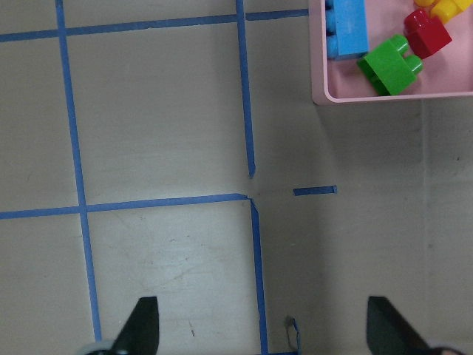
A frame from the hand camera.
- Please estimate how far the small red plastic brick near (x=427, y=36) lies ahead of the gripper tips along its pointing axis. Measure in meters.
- approximately 0.290 m
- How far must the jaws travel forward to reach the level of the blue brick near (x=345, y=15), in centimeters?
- approximately 28.9 cm
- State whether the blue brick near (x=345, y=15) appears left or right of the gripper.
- right
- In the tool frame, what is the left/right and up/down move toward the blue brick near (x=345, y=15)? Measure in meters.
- 0.117 m right, then 0.228 m up
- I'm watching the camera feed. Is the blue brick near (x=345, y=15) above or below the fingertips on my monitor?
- above
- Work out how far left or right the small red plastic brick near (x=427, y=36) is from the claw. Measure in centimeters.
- 22.0 cm right
